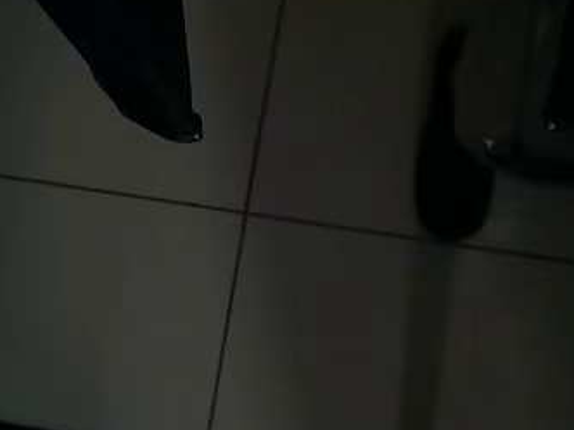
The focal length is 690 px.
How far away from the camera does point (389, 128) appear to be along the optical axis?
2.167ft

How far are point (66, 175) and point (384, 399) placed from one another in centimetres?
38.5

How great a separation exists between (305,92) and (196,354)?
277 mm

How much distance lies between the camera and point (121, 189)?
0.691m

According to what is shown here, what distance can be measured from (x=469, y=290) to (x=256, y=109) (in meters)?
0.271

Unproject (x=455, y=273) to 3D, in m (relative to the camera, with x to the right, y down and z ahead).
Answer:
(0.158, 0.055, 0.638)

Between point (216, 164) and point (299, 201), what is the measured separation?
0.090 meters

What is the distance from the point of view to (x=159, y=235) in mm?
680

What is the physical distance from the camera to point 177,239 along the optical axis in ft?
2.224

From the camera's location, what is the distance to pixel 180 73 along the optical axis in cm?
10.0

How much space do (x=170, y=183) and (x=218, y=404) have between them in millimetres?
220

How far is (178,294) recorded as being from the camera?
672 mm

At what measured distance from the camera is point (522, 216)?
63.3 centimetres

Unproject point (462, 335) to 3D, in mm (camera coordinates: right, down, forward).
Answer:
(163, 113, 632)

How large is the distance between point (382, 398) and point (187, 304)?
8.13 inches

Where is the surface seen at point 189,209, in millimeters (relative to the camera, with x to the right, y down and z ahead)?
(-96, -5, 680)

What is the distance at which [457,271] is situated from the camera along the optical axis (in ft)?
2.091

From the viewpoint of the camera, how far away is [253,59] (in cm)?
68.6
